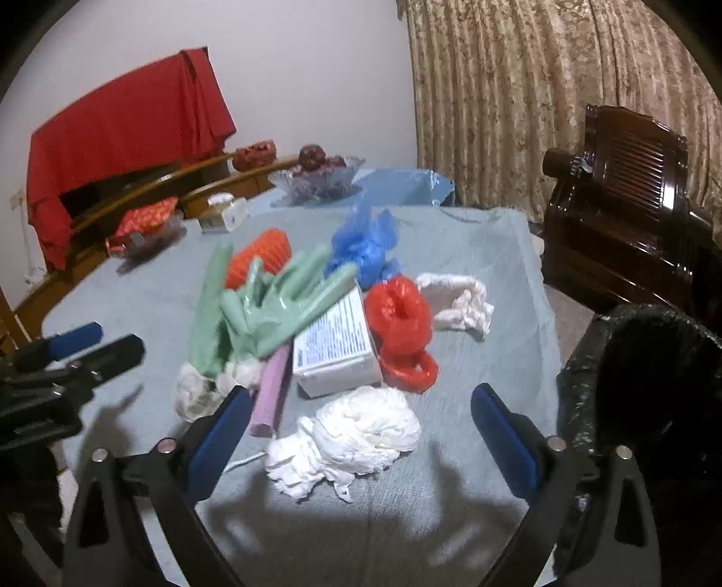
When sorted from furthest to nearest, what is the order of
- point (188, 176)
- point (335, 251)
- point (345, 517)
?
point (188, 176) > point (335, 251) > point (345, 517)

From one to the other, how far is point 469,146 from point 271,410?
92.58 inches

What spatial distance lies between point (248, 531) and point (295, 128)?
2.024 m

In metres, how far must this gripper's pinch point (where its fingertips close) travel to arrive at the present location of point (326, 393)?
0.073

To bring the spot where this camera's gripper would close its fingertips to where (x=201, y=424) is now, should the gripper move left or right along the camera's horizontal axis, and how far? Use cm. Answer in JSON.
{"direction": "left", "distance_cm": 5.5}

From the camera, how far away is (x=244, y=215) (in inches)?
24.37

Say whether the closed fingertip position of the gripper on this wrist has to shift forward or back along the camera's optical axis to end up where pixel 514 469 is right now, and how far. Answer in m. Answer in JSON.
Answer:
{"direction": "back", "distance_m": 0.064}

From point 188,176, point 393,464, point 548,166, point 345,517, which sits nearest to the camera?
point 345,517

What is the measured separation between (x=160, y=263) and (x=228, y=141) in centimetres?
129.0

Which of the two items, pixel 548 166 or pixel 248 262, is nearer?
pixel 248 262

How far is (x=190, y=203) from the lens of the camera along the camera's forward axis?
106.8 centimetres

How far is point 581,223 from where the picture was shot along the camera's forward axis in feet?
2.693

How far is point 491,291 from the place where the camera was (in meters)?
0.264

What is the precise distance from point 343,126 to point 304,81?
47.7cm

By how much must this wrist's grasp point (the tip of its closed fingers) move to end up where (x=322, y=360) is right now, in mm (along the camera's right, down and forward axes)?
(-26, -3, 49)

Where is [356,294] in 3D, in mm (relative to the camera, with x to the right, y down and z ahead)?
(-4, -11, 224)

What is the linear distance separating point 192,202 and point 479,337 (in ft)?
4.428

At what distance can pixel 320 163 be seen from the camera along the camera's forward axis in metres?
0.641

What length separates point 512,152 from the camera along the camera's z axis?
5.222 feet

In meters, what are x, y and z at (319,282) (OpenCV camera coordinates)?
(-0.036, -0.022, 0.237)

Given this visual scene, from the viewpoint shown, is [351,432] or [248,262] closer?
[351,432]

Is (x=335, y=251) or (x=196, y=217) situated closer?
(x=335, y=251)

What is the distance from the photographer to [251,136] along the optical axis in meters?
1.418

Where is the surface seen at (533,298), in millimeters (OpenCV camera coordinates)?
(156, -8, 217)

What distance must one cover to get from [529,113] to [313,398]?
2181 mm

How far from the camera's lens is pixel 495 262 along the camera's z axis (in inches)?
11.75

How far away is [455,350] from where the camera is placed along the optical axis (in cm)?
21.5
